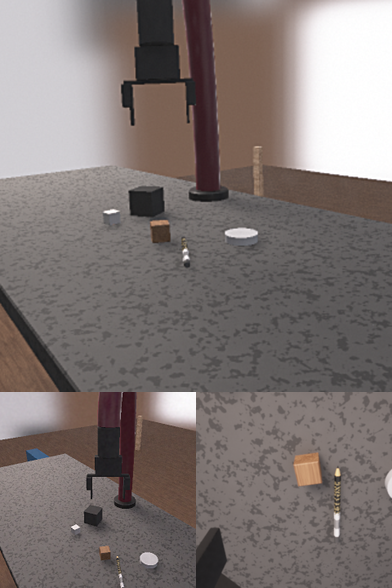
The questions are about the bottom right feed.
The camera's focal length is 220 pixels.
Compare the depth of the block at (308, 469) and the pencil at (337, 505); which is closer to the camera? The block.
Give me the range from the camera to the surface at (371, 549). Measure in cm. 34.5 cm.
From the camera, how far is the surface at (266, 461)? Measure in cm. 28.1 cm.
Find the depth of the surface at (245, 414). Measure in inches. 10.0 in.
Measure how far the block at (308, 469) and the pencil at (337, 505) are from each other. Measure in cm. 7.7 cm.
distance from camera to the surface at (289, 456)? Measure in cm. 27.5 cm.
